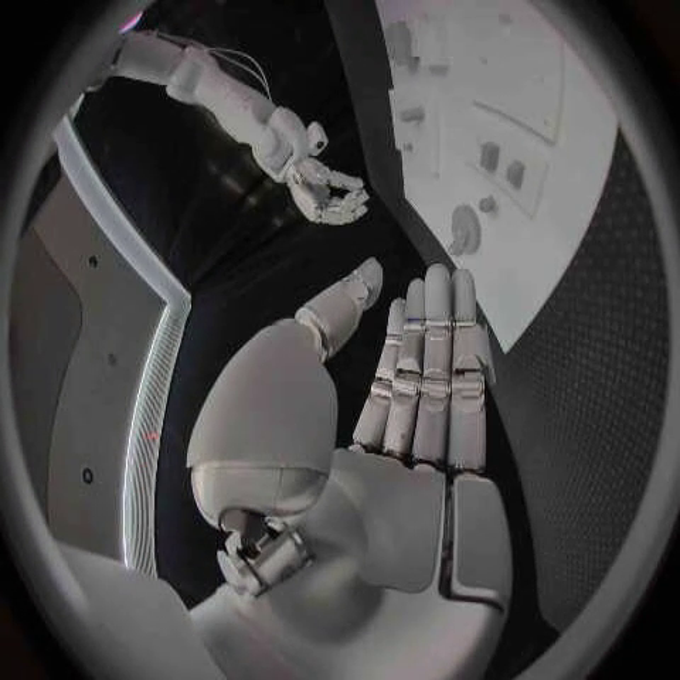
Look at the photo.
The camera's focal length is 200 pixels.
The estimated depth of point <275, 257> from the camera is 4 feet.
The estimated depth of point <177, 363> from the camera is 4 feet.
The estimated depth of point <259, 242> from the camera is 5 feet.
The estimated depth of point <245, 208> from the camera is 4 feet.
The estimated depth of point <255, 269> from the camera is 5 feet.
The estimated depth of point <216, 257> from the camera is 5 feet.
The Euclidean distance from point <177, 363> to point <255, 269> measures 3 feet.
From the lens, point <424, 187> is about 1 foot away.
